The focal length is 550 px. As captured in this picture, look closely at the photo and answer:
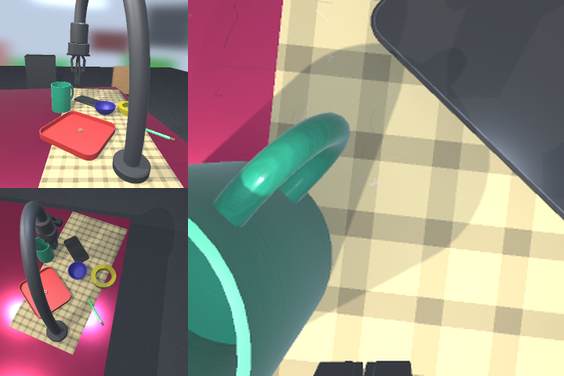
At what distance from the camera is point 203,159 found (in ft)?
0.78

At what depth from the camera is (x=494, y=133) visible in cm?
21.9

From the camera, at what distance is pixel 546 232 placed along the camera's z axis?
22.8 cm

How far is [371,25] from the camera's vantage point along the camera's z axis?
221 millimetres

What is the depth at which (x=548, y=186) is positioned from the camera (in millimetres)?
218

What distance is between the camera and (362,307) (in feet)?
0.78

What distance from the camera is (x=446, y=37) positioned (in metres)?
0.22
